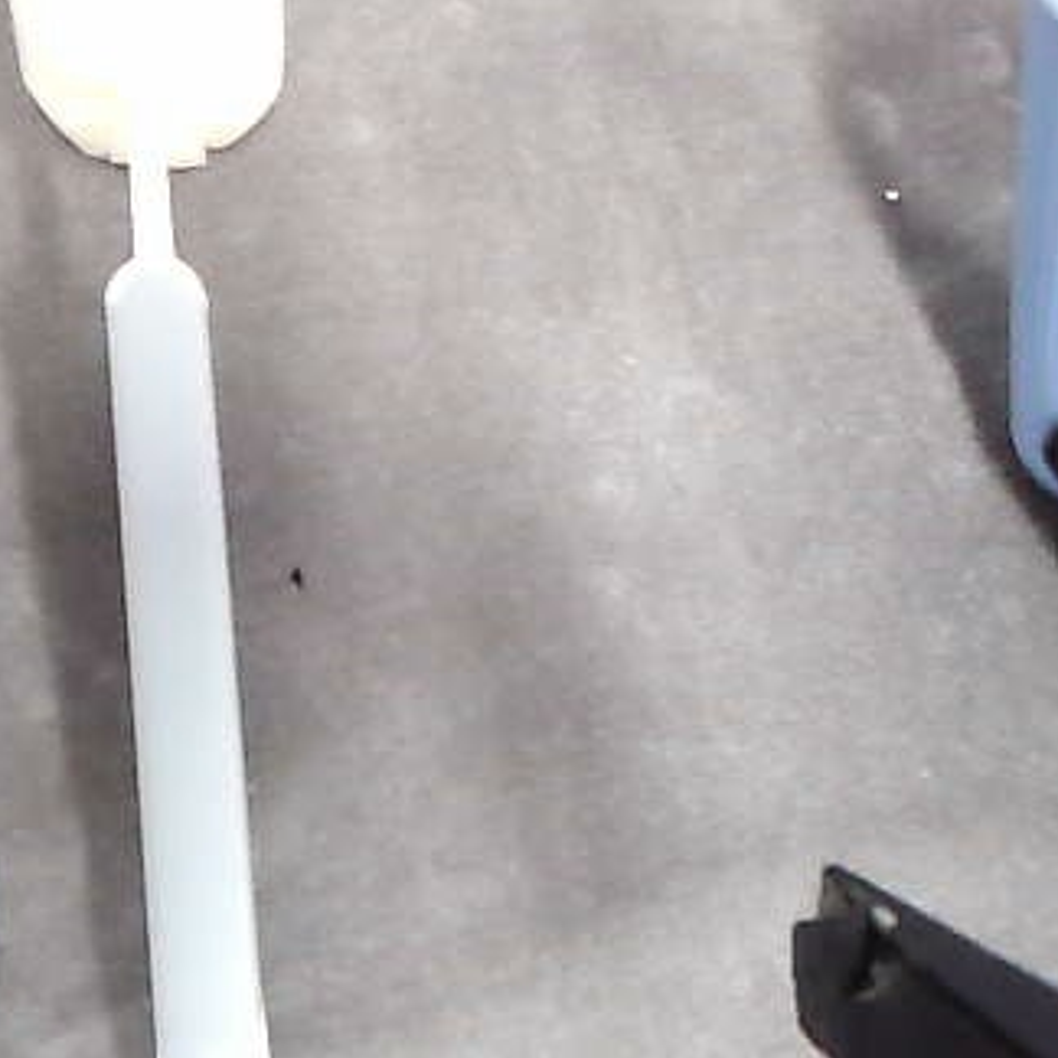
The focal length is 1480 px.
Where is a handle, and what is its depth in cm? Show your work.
Location: (177, 595)
Edges: (134, 716), (235, 707)
Span in the image = sqrt((235 - 134)^2 + (716 - 707)^2) = 101 px
Real span: about 1.8 cm
Distance = focal length * real span / span in the image = 1480 * 1.8 / 101 = 26.4 cm
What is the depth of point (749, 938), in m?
0.288
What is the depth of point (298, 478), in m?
0.303
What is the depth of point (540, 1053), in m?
0.273
